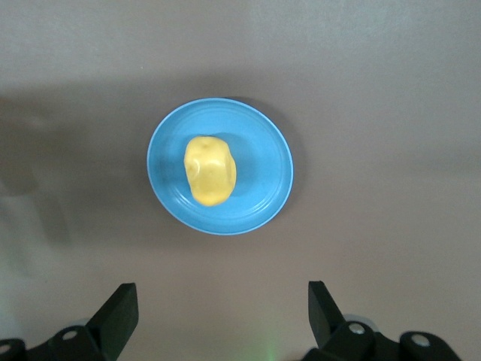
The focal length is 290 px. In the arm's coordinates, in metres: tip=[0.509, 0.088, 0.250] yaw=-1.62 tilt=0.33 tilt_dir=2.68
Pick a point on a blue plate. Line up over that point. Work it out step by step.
Blue plate: at (259, 148)
Spot straight below the gripper: (257, 150)
Error right in the picture: about 0.002 m
Error up in the picture: about 0.002 m
Picture right, in the arm's axes = (cos(yaw), sin(yaw)) = (cos(-1.62), sin(-1.62)) = (-0.049, -0.999)
Picture up, in the arm's axes = (-sin(yaw), cos(yaw)) = (0.999, -0.049)
Move = error right * picture right + error up * picture up = 0.002 * (-0.049, -0.999) + 0.002 * (0.999, -0.049) = (0.002, -0.002) m
Target = tip + move = (0.509, 0.088) + (0.002, -0.002) = (0.511, 0.086) m
Distance to move = sqrt(0.002^2 + (-0.002)^2) = 0.003 m
Lined up already (within 0.02 m)? 0.003 < 0.02, so yes
